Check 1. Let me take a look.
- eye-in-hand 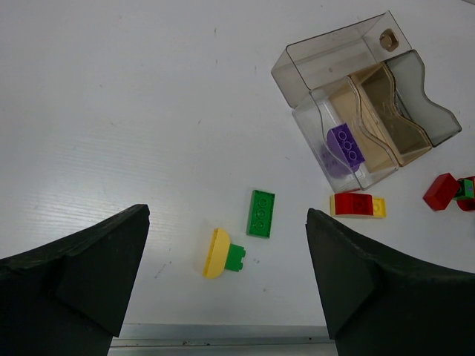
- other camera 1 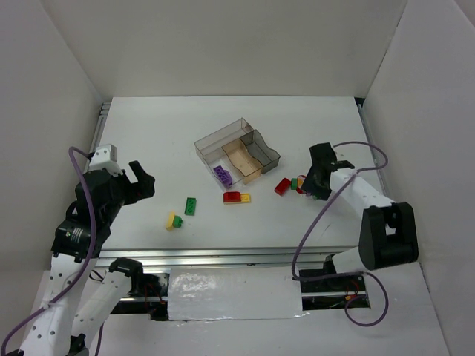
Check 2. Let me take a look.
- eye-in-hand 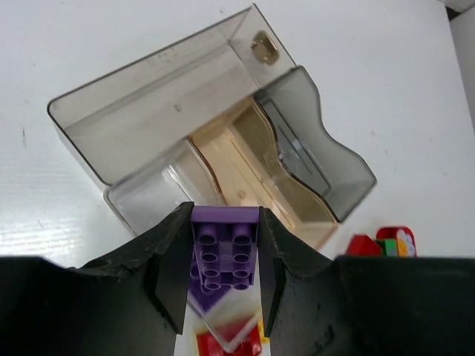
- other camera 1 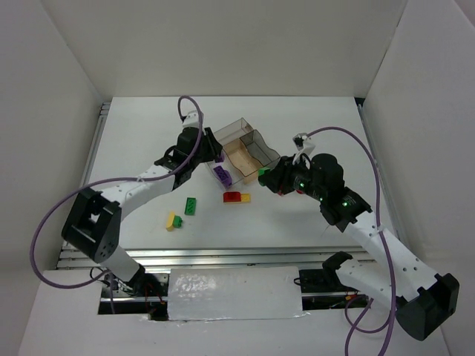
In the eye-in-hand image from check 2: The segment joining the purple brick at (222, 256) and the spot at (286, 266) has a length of 8.0 cm.
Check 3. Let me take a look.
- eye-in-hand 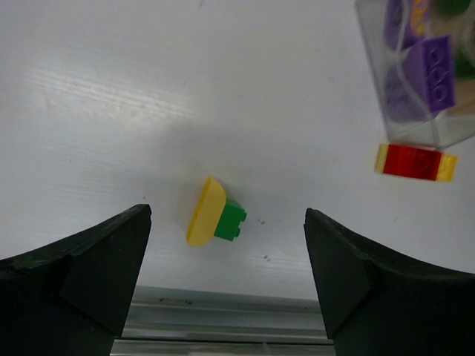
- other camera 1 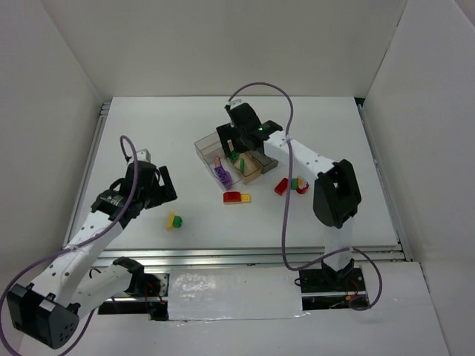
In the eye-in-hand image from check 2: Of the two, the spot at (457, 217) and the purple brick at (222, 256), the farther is the spot at (457, 217).
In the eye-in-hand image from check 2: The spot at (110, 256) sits 8.3 cm from the camera.
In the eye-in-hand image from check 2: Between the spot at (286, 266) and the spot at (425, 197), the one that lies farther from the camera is the spot at (425, 197).
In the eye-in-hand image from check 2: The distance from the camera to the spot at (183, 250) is 12.0 cm.
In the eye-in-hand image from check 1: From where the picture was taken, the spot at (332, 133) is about 41.2 cm away.
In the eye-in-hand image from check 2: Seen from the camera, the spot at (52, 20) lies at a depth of 27.8 cm.
